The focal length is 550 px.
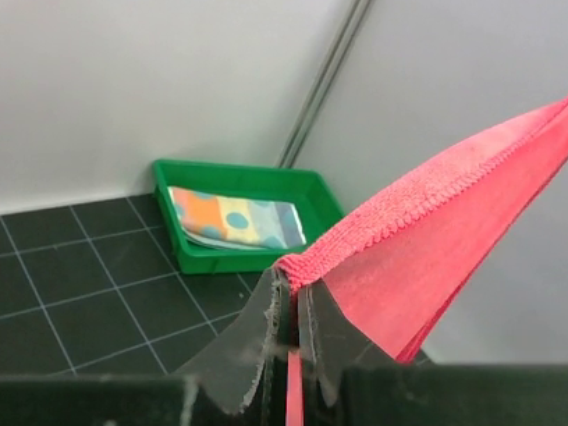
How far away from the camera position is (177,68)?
0.904 m

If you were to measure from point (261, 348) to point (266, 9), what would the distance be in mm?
918

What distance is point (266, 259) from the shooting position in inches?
38.04

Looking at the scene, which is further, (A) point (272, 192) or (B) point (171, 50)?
(A) point (272, 192)

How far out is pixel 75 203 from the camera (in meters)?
0.942

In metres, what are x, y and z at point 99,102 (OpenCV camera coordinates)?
(-0.285, -0.171, 0.857)

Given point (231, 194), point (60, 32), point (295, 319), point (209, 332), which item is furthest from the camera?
point (231, 194)

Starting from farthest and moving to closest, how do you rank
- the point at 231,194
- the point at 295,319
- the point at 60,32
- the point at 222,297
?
the point at 231,194 → the point at 222,297 → the point at 60,32 → the point at 295,319

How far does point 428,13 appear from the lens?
37.43 inches

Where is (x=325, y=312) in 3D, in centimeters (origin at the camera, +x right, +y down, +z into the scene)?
(0.8, 2.0, 10.8)

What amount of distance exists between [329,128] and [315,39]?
0.195 metres

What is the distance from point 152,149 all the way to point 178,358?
0.390m

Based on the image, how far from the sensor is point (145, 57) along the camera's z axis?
85.0 cm

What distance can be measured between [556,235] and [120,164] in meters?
0.738

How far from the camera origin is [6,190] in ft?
2.815

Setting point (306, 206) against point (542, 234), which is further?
point (306, 206)

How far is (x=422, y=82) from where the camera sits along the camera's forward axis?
982 millimetres

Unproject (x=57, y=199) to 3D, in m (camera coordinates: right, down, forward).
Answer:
(-0.378, -0.022, 0.928)

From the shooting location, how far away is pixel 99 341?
29.95 inches

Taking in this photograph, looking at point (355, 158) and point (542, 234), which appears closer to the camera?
point (542, 234)

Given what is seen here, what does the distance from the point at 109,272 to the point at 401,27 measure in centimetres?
66.5

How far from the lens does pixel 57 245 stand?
86.0 centimetres

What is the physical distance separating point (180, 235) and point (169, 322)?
0.140 meters
